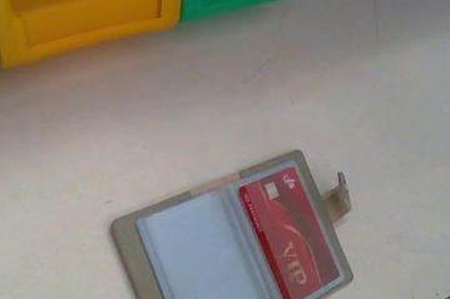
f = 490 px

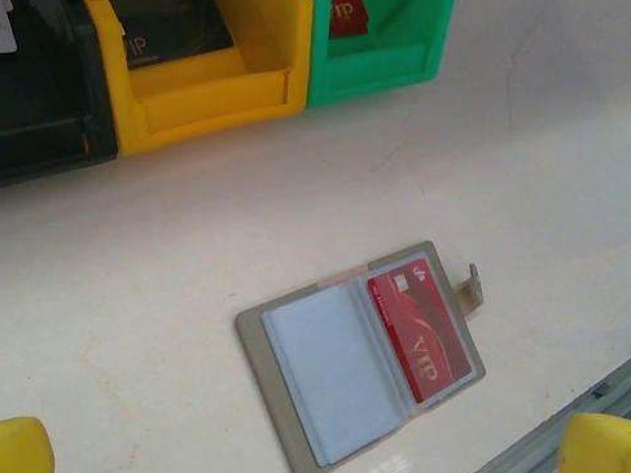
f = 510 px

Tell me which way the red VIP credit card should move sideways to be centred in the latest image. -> Left
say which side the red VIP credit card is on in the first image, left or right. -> Right
